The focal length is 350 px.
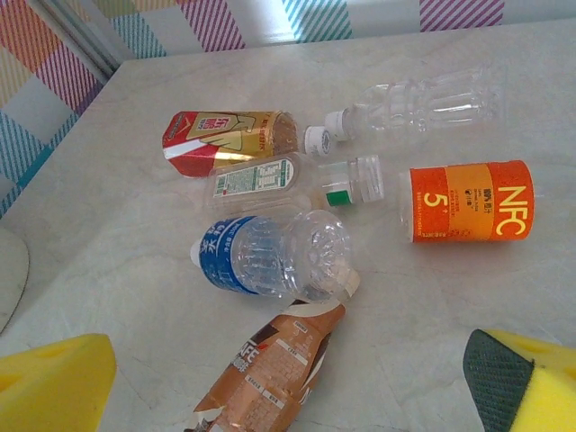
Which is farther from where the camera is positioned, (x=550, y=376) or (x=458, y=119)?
(x=458, y=119)

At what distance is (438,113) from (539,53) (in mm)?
166

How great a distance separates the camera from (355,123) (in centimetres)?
34.1

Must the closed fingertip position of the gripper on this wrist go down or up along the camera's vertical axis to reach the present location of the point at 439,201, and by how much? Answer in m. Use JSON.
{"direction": "up", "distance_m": 0.046}

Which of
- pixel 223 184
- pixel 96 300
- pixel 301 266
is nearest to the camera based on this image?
pixel 301 266

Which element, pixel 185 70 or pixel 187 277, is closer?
pixel 187 277

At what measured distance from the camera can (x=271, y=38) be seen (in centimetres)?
52.7

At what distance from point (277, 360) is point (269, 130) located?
0.206 metres

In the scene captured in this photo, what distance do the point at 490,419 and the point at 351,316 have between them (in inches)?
8.00

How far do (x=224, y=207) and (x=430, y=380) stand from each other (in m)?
0.213

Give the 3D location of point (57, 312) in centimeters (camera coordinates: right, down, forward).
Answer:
(-25.8, 10.9, 39.9)

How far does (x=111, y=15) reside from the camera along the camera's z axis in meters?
0.608

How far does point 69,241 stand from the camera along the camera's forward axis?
0.457 metres

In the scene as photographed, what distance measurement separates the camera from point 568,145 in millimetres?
295

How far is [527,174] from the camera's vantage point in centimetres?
23.4

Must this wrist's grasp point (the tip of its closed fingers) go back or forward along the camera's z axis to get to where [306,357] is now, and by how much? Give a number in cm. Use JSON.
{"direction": "forward", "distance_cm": 14.7}

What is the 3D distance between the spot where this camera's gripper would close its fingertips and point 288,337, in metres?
0.158

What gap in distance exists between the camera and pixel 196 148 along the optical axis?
37.1 cm

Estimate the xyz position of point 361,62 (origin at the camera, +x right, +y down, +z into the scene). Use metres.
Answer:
(0.097, -0.193, 0.440)

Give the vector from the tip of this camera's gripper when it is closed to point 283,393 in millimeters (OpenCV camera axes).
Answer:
(-2, 78, 133)

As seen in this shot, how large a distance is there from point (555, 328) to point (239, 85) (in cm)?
45.0

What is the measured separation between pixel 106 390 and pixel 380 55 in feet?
1.486

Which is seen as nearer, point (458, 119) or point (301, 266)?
point (301, 266)

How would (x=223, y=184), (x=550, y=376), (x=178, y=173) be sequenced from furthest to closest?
(x=178, y=173) > (x=223, y=184) > (x=550, y=376)

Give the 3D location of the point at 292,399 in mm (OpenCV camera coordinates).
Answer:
(6, 119, 230)

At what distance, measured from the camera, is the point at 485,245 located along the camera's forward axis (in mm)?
276

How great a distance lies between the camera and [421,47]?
41.6cm
